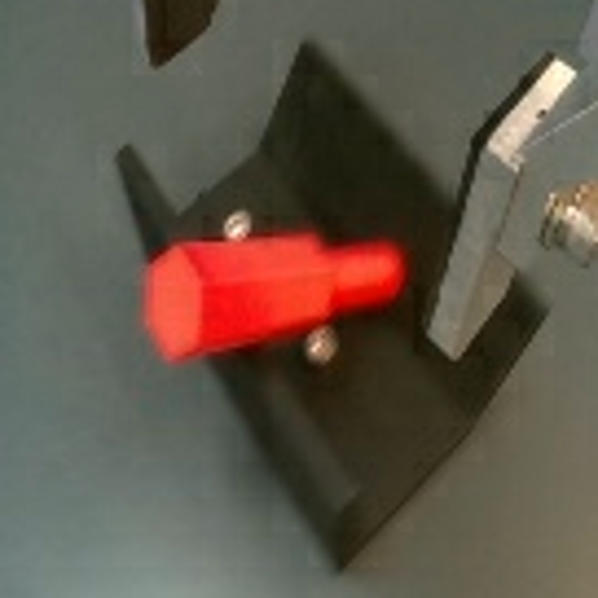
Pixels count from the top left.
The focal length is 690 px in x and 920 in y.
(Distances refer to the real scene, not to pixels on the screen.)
Euclidean distance the point at (459, 142) to the point at (186, 468) - 151 millimeters.
the point at (353, 292) distance from lens - 226 millimeters.
range to the point at (186, 468) - 239 millimeters.
the point at (173, 393) depth - 251 millimeters.
the point at (164, 481) vs the point at (459, 142) closest - The point at (164, 481).
the point at (173, 393) to the point at (353, 292) straight line - 74 millimeters.
the point at (446, 208) or the point at (134, 112) in front - The point at (446, 208).
